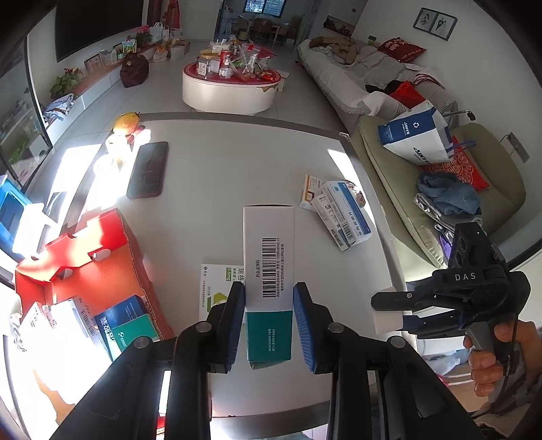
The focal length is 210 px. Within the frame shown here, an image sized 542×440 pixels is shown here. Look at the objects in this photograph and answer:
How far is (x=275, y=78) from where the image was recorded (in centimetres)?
116.1

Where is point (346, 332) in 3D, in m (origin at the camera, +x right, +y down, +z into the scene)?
(0.032, 0.040, 0.074)

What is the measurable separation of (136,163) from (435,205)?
2.934 feet

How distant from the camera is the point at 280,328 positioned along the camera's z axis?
0.119 m

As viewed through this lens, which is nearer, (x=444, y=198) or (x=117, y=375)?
(x=117, y=375)

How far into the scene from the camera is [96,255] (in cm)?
23.6

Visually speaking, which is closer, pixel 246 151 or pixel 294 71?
pixel 246 151

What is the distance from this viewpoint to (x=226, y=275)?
0.924 feet

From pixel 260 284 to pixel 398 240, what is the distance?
78.8cm

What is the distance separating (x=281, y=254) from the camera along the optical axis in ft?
0.396

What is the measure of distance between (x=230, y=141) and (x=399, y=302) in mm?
444

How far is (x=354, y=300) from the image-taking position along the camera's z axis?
0.316 m

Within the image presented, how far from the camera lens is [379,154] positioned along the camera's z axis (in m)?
0.807

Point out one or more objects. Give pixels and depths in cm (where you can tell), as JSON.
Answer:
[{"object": "sofa", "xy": [394, 182], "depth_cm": 74.5}, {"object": "red cardboard box", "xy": [88, 271]}, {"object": "white table", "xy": [220, 162], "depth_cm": 39.4}, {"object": "black phone", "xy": [148, 169], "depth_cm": 33.8}]

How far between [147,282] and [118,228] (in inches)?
3.43

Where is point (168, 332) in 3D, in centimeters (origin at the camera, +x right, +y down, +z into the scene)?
(-11.8, 11.6, 20.6)

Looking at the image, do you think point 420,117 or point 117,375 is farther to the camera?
point 420,117

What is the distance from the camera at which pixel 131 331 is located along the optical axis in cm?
16.9
